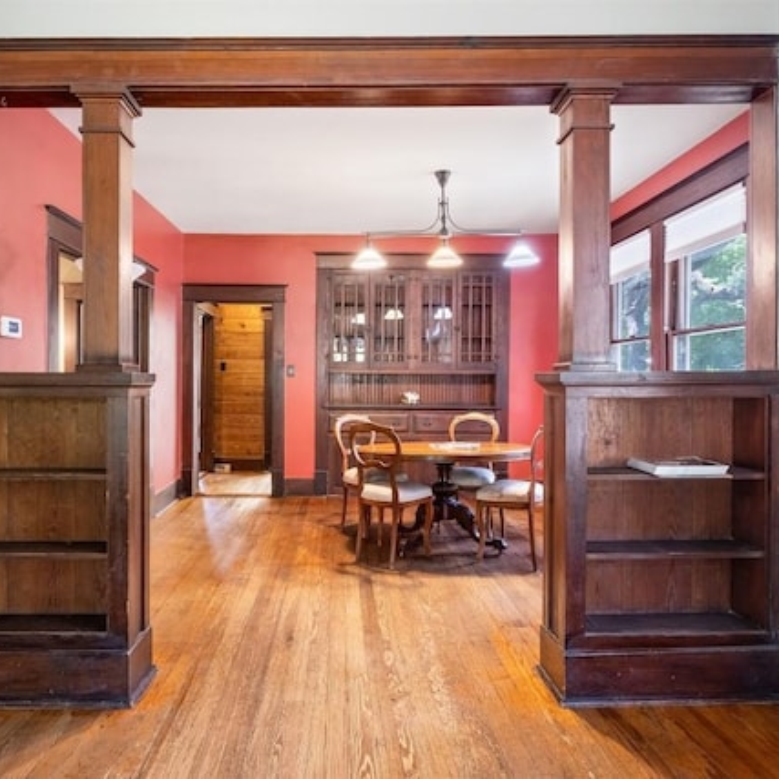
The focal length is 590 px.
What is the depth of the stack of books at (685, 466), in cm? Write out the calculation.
Opposite edges: (627, 467), (730, 467)
Actual span ≈ 39.4 cm
Apparent span = 730 - 627 = 103 px
Depth = focal length × actual span / apparent span = 590 × 39.4 / 103 = 225.7 cm
